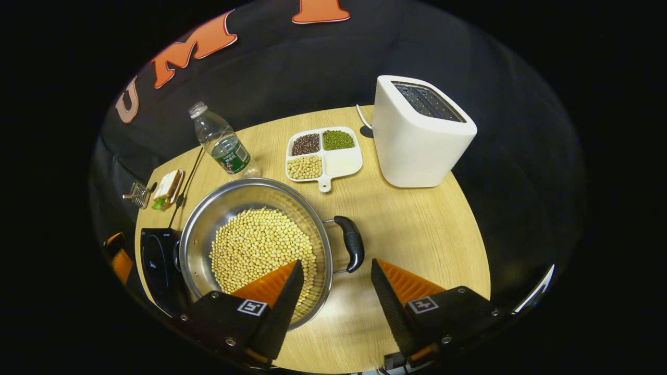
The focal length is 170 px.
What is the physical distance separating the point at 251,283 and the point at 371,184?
0.254 meters

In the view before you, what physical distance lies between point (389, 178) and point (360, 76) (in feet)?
1.213

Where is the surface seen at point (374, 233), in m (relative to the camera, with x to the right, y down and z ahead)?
(0.062, 0.073, 0.246)

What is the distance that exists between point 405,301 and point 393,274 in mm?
38

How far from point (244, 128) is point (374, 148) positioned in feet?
1.585

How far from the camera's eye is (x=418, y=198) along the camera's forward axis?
0.267 metres

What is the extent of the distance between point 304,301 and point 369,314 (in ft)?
0.323

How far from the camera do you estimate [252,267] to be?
22.3cm

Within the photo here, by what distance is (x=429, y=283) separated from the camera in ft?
0.282

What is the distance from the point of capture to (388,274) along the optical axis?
11.1 centimetres

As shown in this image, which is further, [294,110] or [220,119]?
[294,110]

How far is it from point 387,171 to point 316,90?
370 mm

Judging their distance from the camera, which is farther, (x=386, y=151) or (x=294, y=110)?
(x=294, y=110)

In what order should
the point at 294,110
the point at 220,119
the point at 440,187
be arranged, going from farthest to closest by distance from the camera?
the point at 294,110
the point at 440,187
the point at 220,119

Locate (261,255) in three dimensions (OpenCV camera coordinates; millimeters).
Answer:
(-119, 119, 237)

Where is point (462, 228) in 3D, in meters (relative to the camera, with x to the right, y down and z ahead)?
(0.225, 0.073, 0.223)

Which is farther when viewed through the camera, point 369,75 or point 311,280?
point 369,75

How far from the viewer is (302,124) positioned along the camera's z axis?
42.5 centimetres

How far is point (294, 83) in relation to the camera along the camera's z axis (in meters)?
0.381

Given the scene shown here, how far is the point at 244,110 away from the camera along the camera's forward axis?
0.451 meters

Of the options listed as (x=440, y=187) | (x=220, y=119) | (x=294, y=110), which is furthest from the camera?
(x=294, y=110)

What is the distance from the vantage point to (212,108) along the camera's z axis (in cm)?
39.4

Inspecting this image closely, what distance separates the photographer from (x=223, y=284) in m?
0.202
